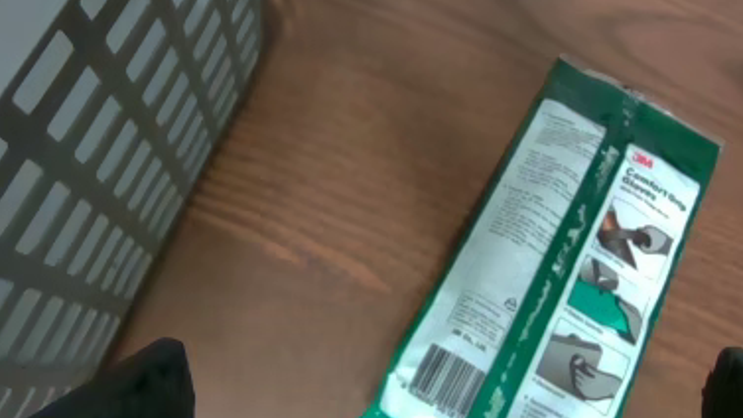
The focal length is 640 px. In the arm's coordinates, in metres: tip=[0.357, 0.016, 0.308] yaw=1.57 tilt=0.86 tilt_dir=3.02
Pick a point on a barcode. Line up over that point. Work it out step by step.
Barcode: pixel (446, 375)
Spot straight below the gripper: (377, 413)
Error right in the image ≈ 0.038 m
Error up in the image ≈ 0.021 m
Image right, in the arm's axes = (cos(yaw), sin(yaw)) = (cos(1.57), sin(1.57)) = (0.001, 1.000)
Image up, in the arm's axes = (-sin(yaw), cos(yaw)) = (-1.000, 0.001)
Move = error right × image right + error up × image up = 0.038 × (0.001, 1.000) + 0.021 × (-1.000, 0.001) = (-0.021, 0.038) m
Goal = tip + move = (0.357, 0.016) + (-0.021, 0.038) = (0.336, 0.054) m
Distance to move = √((-0.021)² + 0.038²) = 0.043 m
Lined up before moving (within 0.02 m)? 0.043 ≥ 0.02, so no
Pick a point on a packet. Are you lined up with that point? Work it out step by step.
Packet: pixel (491, 415)
Spot straight below the gripper: (377, 413)
Error right in the image ≈ 0.065 m
Error up in the image ≈ 0.000 m
Image right, in the arm's axes = (cos(yaw), sin(yaw)) = (cos(1.57), sin(1.57)) = (0.001, 1.000)
Image up, in the arm's axes = (-sin(yaw), cos(yaw)) = (-1.000, 0.001)
Move = error right × image right + error up × image up = 0.065 × (0.001, 1.000) + 0.000 × (-1.000, 0.001) = (0.000, 0.065) m
Goal = tip + move = (0.357, 0.016) + (0.000, 0.065) = (0.357, 0.081) m
Distance to move = √(0.000² + 0.065²) = 0.065 m
Lined up (within 0.02 m)? 0.065 ≥ 0.02, so no
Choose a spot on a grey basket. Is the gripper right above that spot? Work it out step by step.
Grey basket: pixel (26, 178)
Spot straight below the gripper: (377, 413)
Error right in the image ≈ -0.125 m
Error up in the image ≈ 0.068 m
Image right, in the arm's axes = (cos(yaw), sin(yaw)) = (cos(1.57), sin(1.57)) = (0.001, 1.000)
Image up, in the arm's axes = (-sin(yaw), cos(yaw)) = (-1.000, 0.001)
Move = error right × image right + error up × image up = -0.125 × (0.001, 1.000) + 0.068 × (-1.000, 0.001) = (-0.068, -0.125) m
Goal = tip + move = (0.357, 0.016) + (-0.068, -0.125) = (0.289, -0.109) m
Distance to move = √((-0.068)² + (-0.125)²) = 0.142 m
Lined up (within 0.02 m)? 0.142 ≥ 0.02, so no
